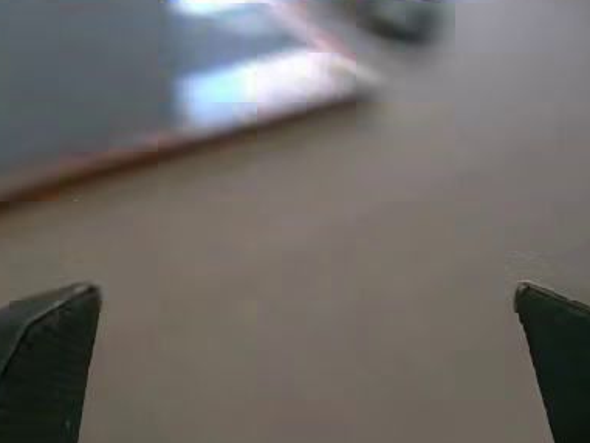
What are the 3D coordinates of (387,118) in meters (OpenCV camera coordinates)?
(0.048, -0.053, 0.327)

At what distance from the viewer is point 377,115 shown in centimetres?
32.9

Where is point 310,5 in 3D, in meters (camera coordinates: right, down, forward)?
(0.009, -0.137, 0.404)

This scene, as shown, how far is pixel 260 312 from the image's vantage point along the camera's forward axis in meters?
0.227

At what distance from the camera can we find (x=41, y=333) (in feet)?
0.242

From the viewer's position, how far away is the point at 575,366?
86 mm

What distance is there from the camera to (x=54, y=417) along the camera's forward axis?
7.5cm

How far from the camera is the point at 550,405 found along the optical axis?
9.4 cm

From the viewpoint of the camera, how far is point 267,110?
31.1 cm

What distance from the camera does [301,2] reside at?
0.405 m

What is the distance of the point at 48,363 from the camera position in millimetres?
75

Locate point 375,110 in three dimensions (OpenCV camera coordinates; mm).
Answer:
(42, -58, 332)
